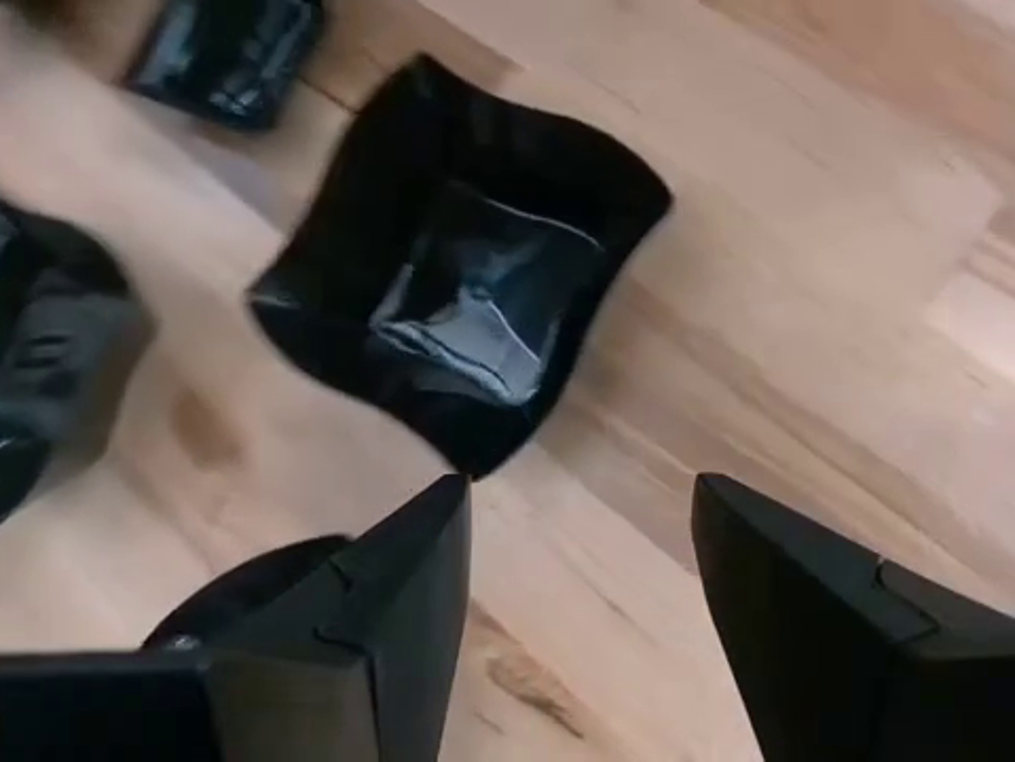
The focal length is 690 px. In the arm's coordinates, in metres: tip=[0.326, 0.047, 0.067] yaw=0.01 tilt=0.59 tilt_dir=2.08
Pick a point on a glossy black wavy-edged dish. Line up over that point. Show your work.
Glossy black wavy-edged dish: at (426, 299)
Going straight down, the gripper lands at: (657, 492)
Error right in the picture ≈ -0.066 m
Error up in the picture ≈ 0.056 m
Picture right, in the arm's axes = (cos(yaw), sin(yaw)) = (cos(0.01), sin(0.01)) = (1.000, 0.010)
Picture up, in the arm's axes = (-sin(yaw), cos(yaw)) = (-0.010, 1.000)
Move = error right · picture right + error up · picture up = -0.066 · (1.000, 0.010) + 0.056 · (-0.010, 1.000) = (-0.067, 0.055) m
Target = tip + move = (0.326, 0.047) + (-0.067, 0.055) = (0.259, 0.102) m
Length of the move = √((-0.067)² + 0.055²) = 0.087 m
Lined up already (within 0.02 m)? 0.087 ≥ 0.02, so no
